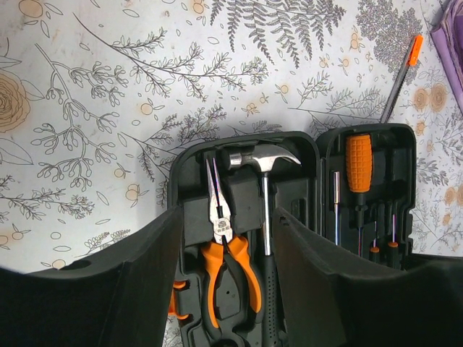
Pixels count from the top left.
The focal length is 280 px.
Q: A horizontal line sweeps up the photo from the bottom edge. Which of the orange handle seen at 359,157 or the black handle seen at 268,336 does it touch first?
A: the black handle
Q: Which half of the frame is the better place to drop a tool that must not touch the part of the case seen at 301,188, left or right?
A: left
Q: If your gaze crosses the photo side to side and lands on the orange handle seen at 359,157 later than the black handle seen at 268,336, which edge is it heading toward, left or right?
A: right
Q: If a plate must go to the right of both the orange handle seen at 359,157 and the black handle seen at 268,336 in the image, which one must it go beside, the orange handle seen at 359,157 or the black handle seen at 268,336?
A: the orange handle
